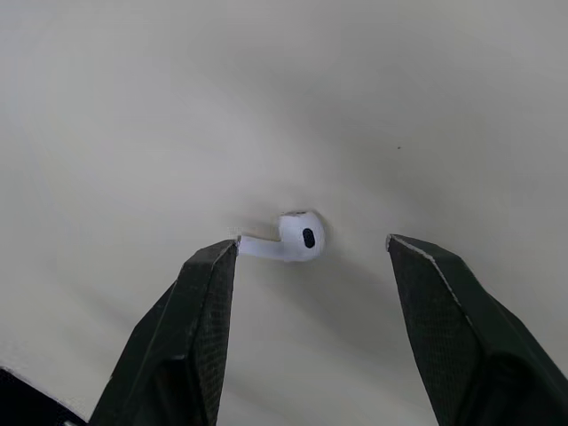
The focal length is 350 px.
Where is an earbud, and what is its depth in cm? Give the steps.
Location: (300, 228)
Opposite edges: (281, 216), (281, 259)
Span in pixels = 259 - 216 = 43 px
True span: about 1.5 cm
Depth = focal length * true span / span in pixels = 350 * 1.5 / 43 = 12.2 cm
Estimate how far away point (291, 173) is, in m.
0.12
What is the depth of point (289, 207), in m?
0.12
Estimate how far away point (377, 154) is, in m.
0.11
